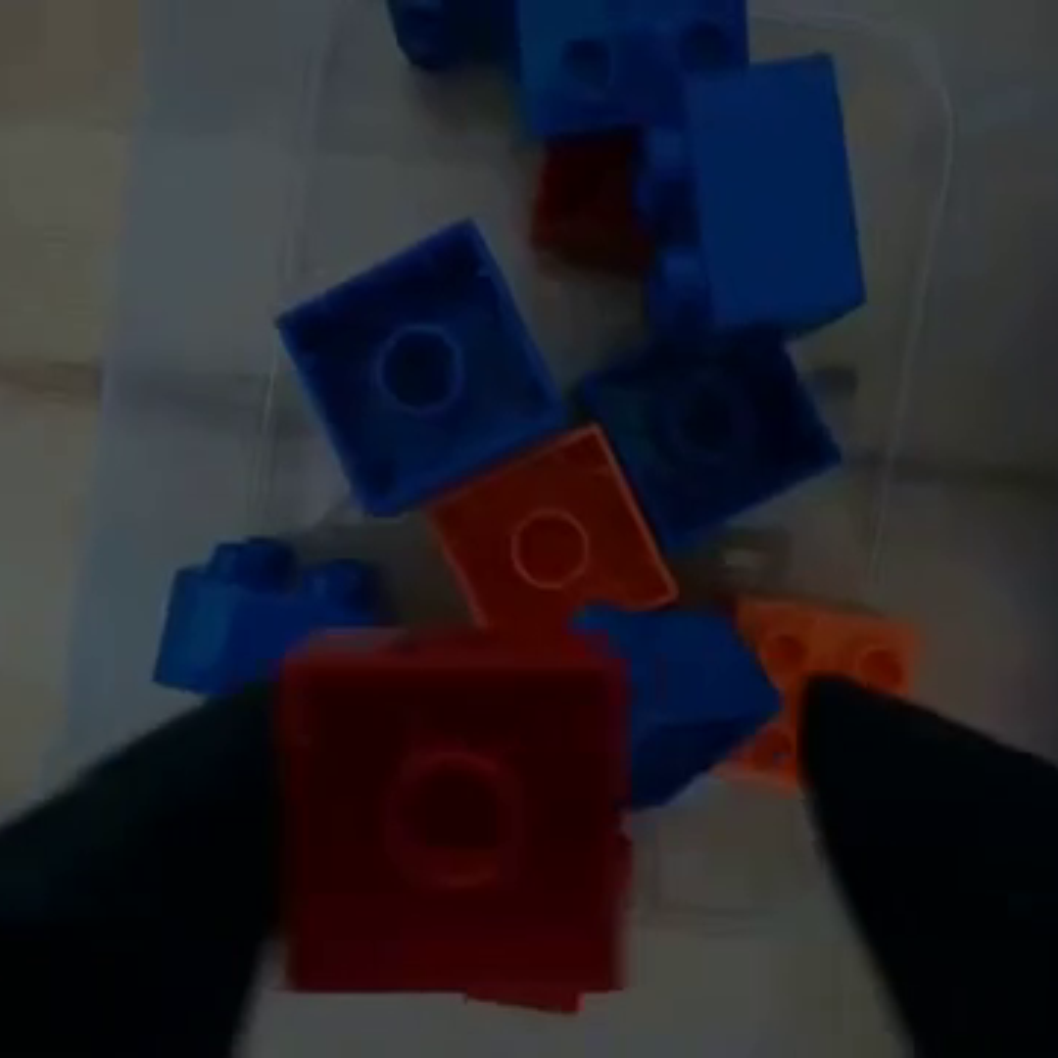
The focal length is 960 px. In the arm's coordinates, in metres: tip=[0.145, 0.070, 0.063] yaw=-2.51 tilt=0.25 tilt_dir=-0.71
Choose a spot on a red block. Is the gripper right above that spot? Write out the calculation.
Red block: at (454, 809)
Spot straight below the gripper: (567, 696)
Offset right in the picture ≈ -0.010 m
Offset up in the picture ≈ -0.002 m
Picture right, in the arm's axes = (cos(yaw), sin(yaw)) = (cos(-2.51), sin(-2.51)) = (-0.807, -0.590)
Picture up, in the arm's axes = (-sin(yaw), cos(yaw)) = (0.590, -0.807)
Move = offset right * picture right + offset up * picture up = -0.010 * (-0.807, -0.590) + (-0.002) * (0.590, -0.807) = (0.007, 0.008) m
New position = tip + move = (0.145, 0.070) + (0.007, 0.008) = (0.152, 0.078) m
Distance to move = sqrt(0.007^2 + 0.008^2) = 0.011 m
Lined up (within 0.02 m)? 0.011 < 0.02, so yes
